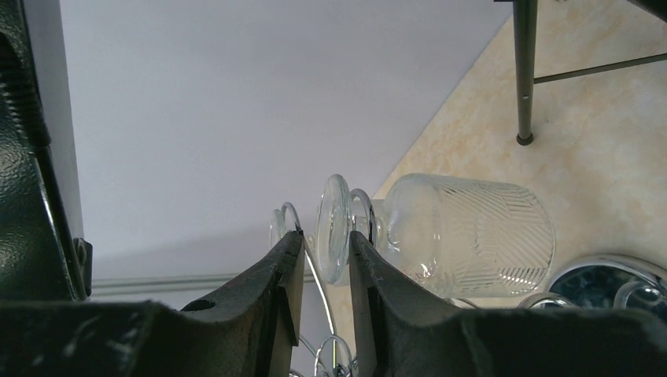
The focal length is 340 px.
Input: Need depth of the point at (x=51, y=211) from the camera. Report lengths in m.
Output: 0.078 m.
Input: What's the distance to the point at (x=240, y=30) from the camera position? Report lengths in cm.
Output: 42.1 cm.
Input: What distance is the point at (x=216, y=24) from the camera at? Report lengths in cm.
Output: 41.1 cm.
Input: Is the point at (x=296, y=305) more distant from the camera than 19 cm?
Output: No.
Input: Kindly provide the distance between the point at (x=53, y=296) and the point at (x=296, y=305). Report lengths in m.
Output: 0.070 m.
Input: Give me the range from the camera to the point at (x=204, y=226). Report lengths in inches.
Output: 28.9 in.
